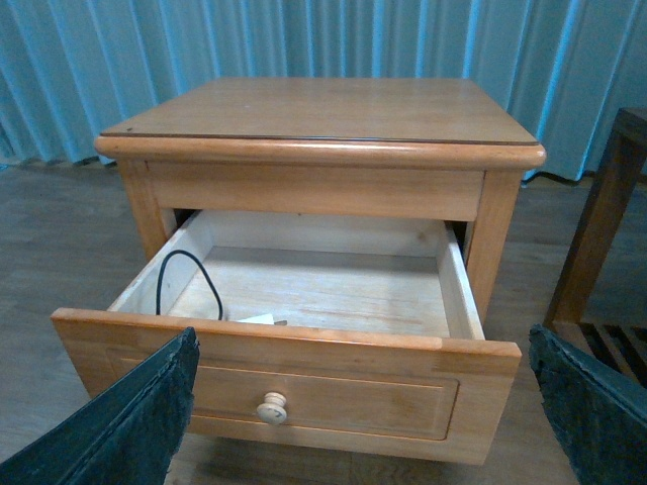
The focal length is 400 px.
Input: Of the spot at 540,110 and the spot at 447,278, which one is farther from the camera?
[1] the spot at 540,110
[2] the spot at 447,278
Output: [1] the spot at 540,110
Input: Given the spot at 239,433 and the spot at 445,296, return the one farther from the camera.
[1] the spot at 445,296
[2] the spot at 239,433
Output: [1] the spot at 445,296
Input: For the log: distance between the spot at 447,278 and the spot at 540,110?
[1] 185.6 cm
[2] 120.5 cm
Output: [2] 120.5 cm
Input: Would you say the spot at 627,75 lies more than 70 cm from where the camera is?
[1] Yes
[2] No
Output: [1] Yes
Input: If I'm looking through this camera, how far away is the spot at 180,137?
[1] 43.5 cm
[2] 17.4 cm
[3] 27.5 cm
Output: [1] 43.5 cm
